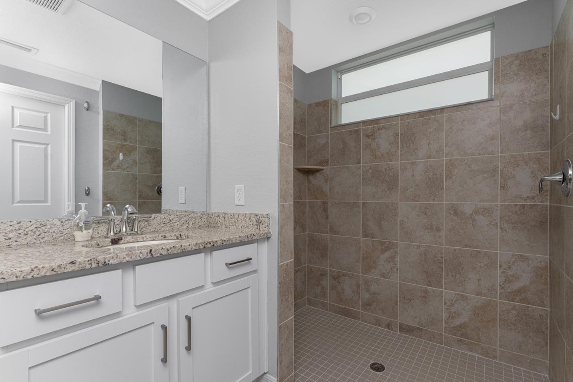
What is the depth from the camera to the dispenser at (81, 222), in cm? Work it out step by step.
Edge pixels: (83, 202), (82, 241)
Physical span parallel to the image plane ≈ 16.9 cm
Span in pixels = √((83 − 82)² + (241 − 202)²) = 39 px
Focal length ≈ 250 px
Distance from the camera = focal length × physical span / span in pixels = 250 × 16.9 / 39 = 108.3 cm
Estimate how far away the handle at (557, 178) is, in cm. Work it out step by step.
Edge pixels: (567, 159), (567, 196)
Physical span parallel to the image plane ≈ 18.8 cm
Span in pixels = 196 − 159 = 37 px
Distance from the camera = focal length × physical span / span in pixels = 250 × 18.8 / 37 = 127.0 cm
